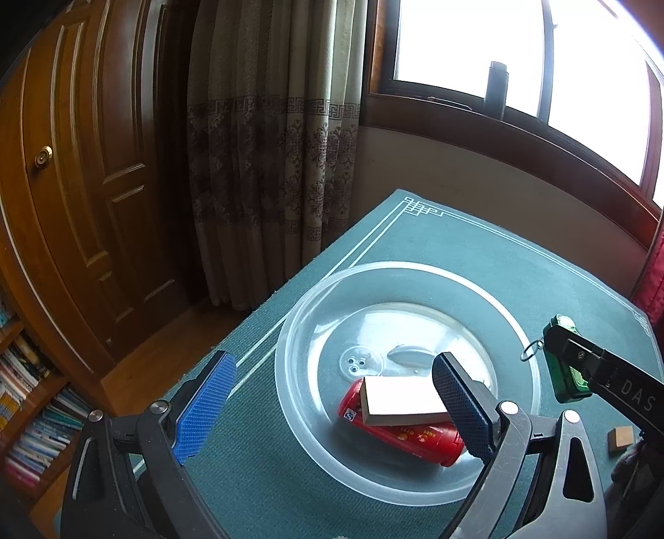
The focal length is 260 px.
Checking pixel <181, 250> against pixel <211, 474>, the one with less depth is pixel <211, 474>.
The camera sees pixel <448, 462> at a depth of 4.7 in.
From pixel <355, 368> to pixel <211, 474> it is 5.6 in.
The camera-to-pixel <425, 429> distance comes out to 5.3 in.
